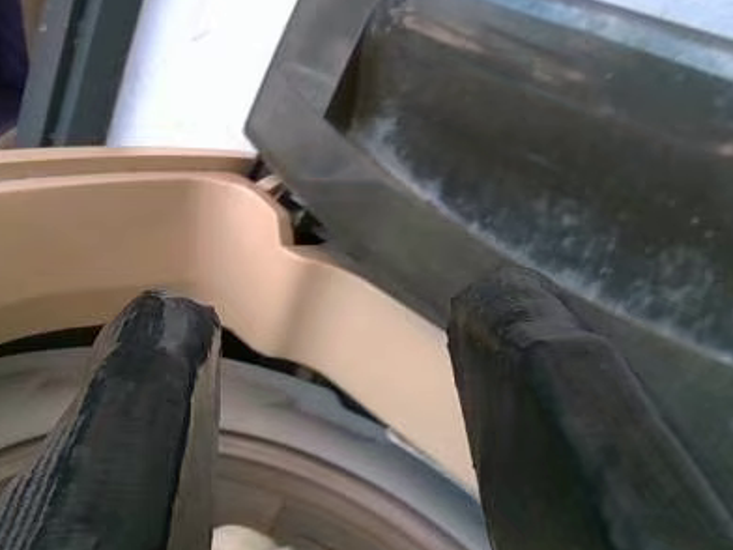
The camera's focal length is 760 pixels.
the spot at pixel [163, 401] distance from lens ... 2.6 inches.
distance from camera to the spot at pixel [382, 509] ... 18.2 inches.
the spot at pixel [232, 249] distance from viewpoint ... 18.0 inches.
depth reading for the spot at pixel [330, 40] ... 17.3 inches.
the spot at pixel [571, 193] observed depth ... 15.2 inches.
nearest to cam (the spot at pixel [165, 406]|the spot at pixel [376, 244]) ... The spot at pixel [165, 406].
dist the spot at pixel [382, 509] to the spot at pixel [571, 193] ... 8.5 inches.
